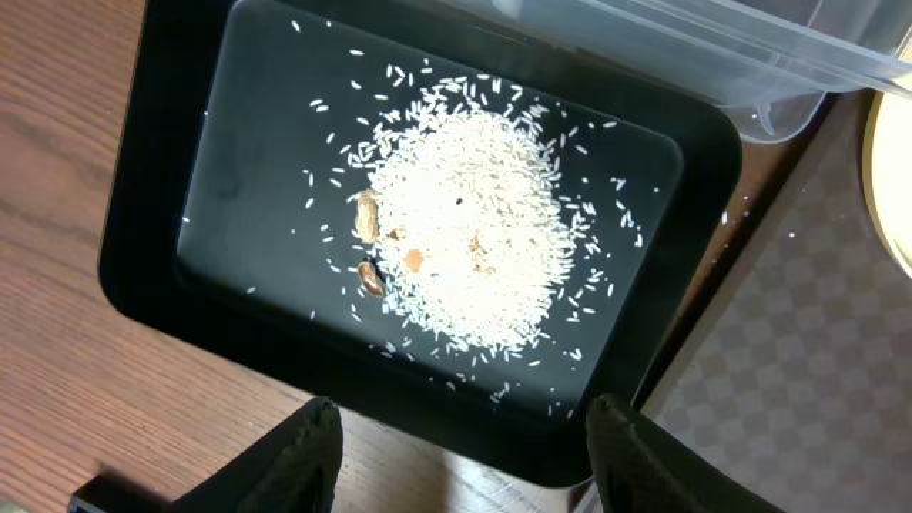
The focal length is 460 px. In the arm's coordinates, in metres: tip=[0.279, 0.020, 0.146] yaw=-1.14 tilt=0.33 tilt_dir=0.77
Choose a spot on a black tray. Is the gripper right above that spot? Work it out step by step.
Black tray: at (157, 271)
Where the gripper would land: (490, 280)
Error right in the picture ≈ -0.192 m
Error up in the picture ≈ -0.001 m
Picture right, in the arm's axes = (cos(yaw), sin(yaw)) = (cos(-1.14), sin(-1.14)) = (0.418, -0.909)
Picture up, in the arm's axes = (-sin(yaw), cos(yaw)) = (0.909, 0.418)
Move = error right * picture right + error up * picture up = -0.192 * (0.418, -0.909) + (-0.001) * (0.909, 0.418) = (-0.081, 0.174) m
New position = tip + move = (0.279, 0.020) + (-0.081, 0.174) = (0.198, 0.194) m
Distance to move = sqrt((-0.081)^2 + 0.174^2) = 0.192 m
Lined up (within 0.02 m)? 0.192 >= 0.02, so no
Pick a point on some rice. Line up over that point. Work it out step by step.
Rice: at (463, 250)
Where the gripper would land: (490, 280)
Error right in the picture ≈ -0.014 m
Error up in the picture ≈ 0.016 m
Picture right, in the arm's axes = (cos(yaw), sin(yaw)) = (cos(-1.14), sin(-1.14)) = (0.418, -0.909)
Picture up, in the arm's axes = (-sin(yaw), cos(yaw)) = (0.909, 0.418)
Move = error right * picture right + error up * picture up = -0.014 * (0.418, -0.909) + 0.016 * (0.909, 0.418) = (0.009, 0.019) m
New position = tip + move = (0.279, 0.020) + (0.009, 0.019) = (0.288, 0.039) m
Distance to move = sqrt(0.009^2 + 0.019^2) = 0.021 m
Lined up before the move (within 0.02 m)? 0.021 >= 0.02, so no
